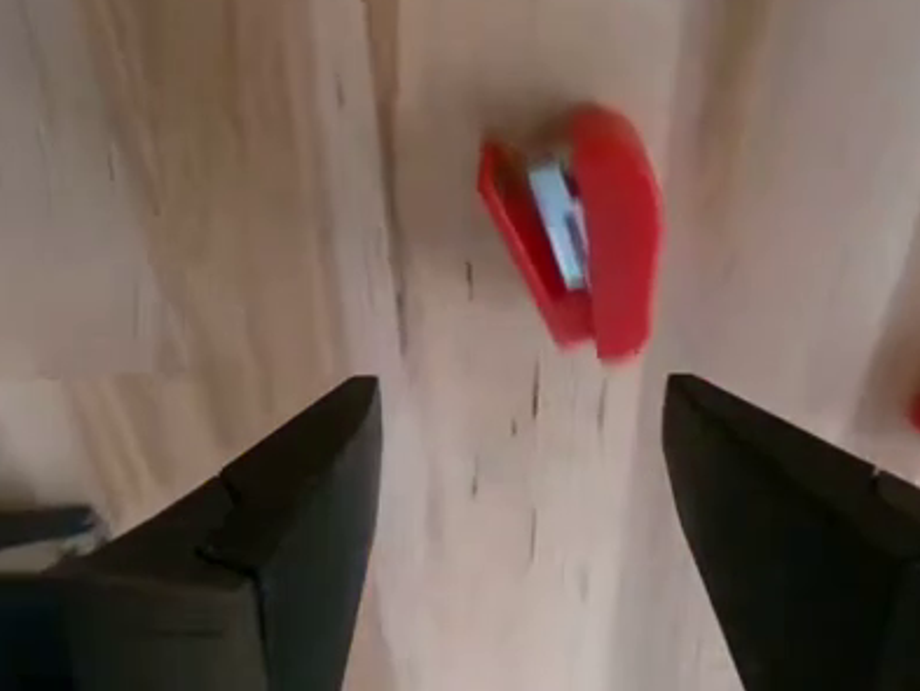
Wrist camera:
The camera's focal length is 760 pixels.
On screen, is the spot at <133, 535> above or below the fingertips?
Below

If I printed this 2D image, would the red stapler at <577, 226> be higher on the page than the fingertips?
Yes

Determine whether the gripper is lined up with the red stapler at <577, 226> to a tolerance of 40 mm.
Yes

